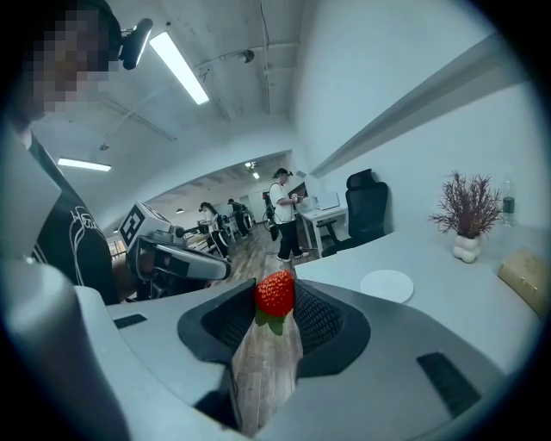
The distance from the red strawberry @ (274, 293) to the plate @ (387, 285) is 0.39m.
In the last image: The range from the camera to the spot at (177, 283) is 0.16m.
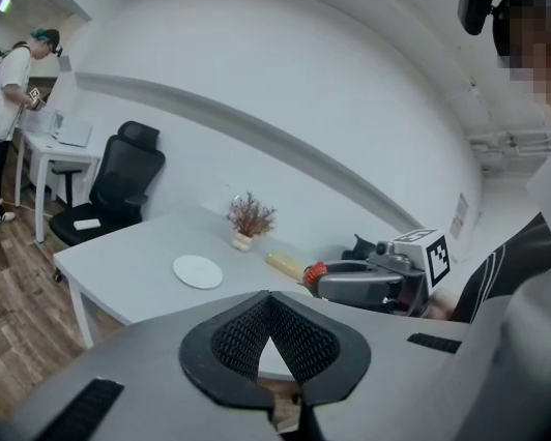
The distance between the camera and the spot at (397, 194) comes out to 1.16m.
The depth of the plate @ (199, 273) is 0.43m.
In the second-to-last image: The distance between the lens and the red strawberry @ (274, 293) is 0.10m.
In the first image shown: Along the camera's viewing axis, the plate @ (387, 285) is 0.28m out.
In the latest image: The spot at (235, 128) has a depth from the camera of 1.03m.
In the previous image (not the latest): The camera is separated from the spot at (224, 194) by 4.68m.
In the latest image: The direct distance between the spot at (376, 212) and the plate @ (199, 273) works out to 1.49m.
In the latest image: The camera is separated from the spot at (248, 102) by 0.87m.
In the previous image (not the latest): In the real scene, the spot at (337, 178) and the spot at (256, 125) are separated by 2.11m, point to point.
